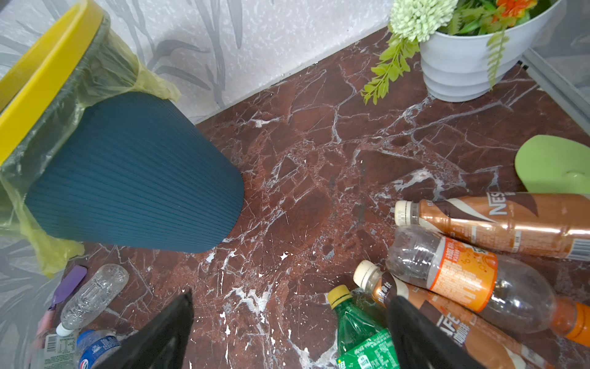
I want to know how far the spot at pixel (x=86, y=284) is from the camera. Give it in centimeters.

43.6 cm.

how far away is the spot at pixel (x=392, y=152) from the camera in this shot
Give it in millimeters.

331 mm.

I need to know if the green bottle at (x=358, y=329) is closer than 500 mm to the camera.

Yes.

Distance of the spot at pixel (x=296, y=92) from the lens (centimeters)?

47.6 cm.

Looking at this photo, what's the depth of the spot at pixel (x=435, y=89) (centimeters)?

31.3 cm.

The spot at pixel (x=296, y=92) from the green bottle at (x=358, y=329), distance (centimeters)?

43.1 cm.

